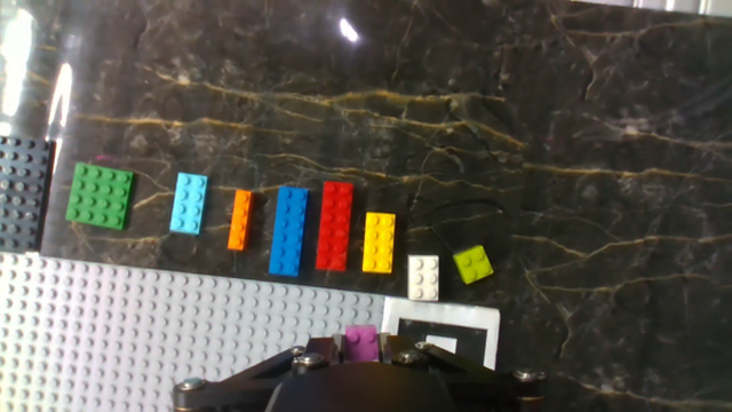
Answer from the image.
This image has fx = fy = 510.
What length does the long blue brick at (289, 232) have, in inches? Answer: 1.9 inches
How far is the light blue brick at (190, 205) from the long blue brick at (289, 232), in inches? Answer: 2.3 inches
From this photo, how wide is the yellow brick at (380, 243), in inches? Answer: 0.7 inches
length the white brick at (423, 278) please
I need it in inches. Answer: 1.0 inches
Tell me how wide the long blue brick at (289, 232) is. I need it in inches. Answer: 0.6 inches
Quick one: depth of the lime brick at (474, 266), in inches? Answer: 11.3 inches
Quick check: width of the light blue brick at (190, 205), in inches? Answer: 0.7 inches
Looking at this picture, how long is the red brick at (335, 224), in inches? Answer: 1.9 inches
